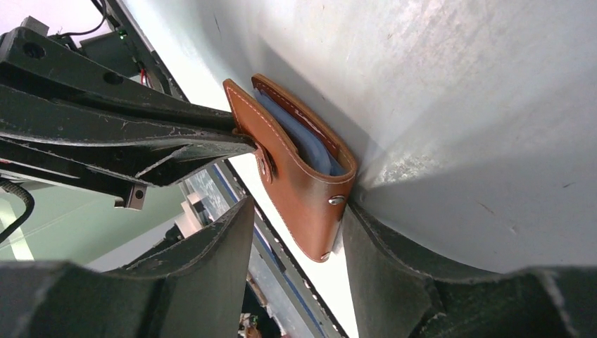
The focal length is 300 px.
[request] whats the distance to the card holder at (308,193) from the gripper fingers
Measure in millimeters.
[reply] 20 mm
